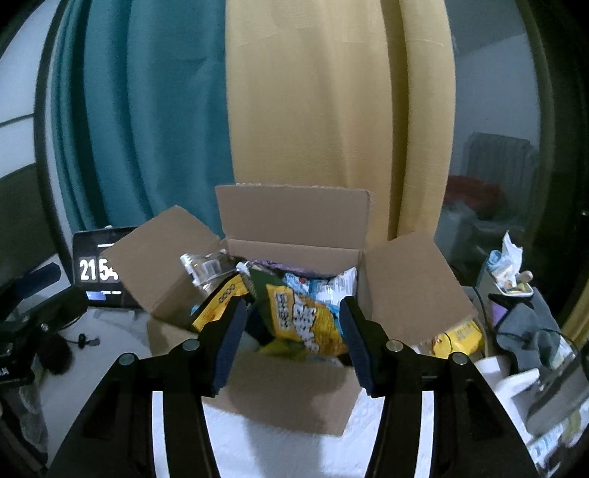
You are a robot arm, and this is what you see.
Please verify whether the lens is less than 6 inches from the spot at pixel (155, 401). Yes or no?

No.

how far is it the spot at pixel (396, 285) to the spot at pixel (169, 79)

About 19.7 inches.

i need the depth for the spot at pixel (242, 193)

About 15.0 inches.

